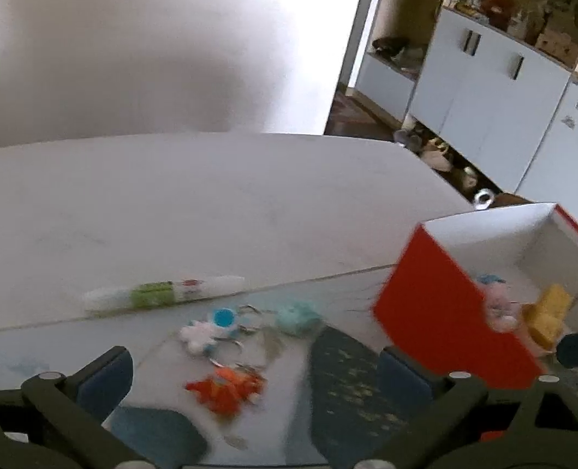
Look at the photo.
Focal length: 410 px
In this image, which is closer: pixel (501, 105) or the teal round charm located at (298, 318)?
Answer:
teal round charm located at (298, 318)
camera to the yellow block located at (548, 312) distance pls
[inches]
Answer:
14.4
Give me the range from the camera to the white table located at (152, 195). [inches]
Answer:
17.0
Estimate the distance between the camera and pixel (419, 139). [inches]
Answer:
100.2
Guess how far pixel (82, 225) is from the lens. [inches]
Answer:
14.6
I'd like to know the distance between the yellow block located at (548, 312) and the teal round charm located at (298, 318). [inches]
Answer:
10.8
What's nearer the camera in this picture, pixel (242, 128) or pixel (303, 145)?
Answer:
pixel (303, 145)
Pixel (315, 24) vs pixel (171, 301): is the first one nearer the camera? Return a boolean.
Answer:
False
